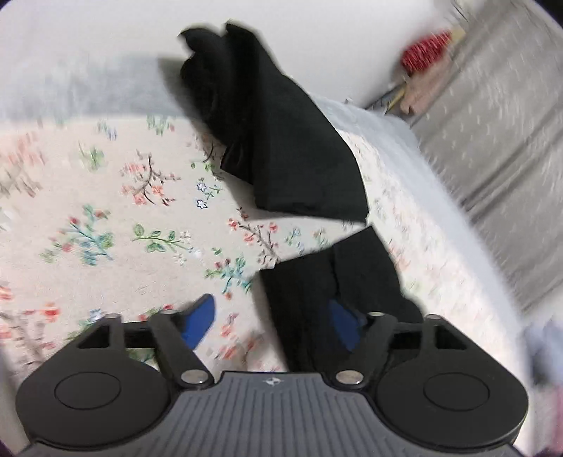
Straight-line distance, the point at column 112, row 133 to the point at column 227, row 276 in inches?
Answer: 6.4
Straight-line distance, the point at column 104, row 260 to the point at column 307, row 122 in inches?
Answer: 9.7
Straight-line distance, the point at column 217, row 20 to the point at column 165, row 181 in inches?
Answer: 39.0
Distance of the point at column 307, row 122 from the lens in inches?
Answer: 10.8
Which of the point at column 464, row 117 and the point at column 217, row 20 is the camera farther from?
Answer: point at column 464, row 117
